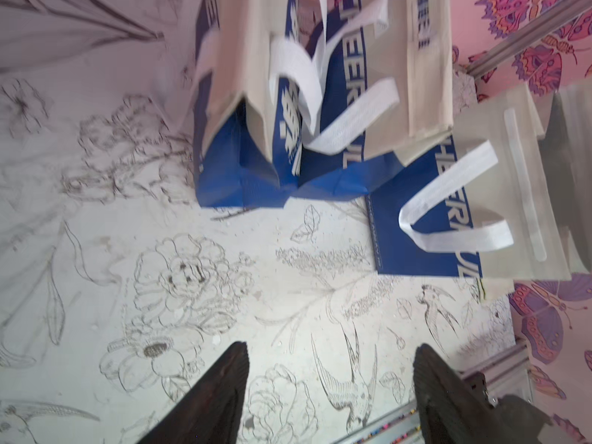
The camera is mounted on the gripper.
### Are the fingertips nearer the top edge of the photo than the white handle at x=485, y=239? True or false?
false

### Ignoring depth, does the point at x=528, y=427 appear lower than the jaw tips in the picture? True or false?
true

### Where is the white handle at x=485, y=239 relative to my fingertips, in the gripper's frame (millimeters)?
right 175 millimeters, then down 64 millimeters, then forward 183 millimeters

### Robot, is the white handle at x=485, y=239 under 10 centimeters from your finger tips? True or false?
false

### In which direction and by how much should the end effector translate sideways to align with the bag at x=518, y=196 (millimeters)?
right 203 millimeters

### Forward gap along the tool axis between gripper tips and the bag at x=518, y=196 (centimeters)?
19.1 centimeters

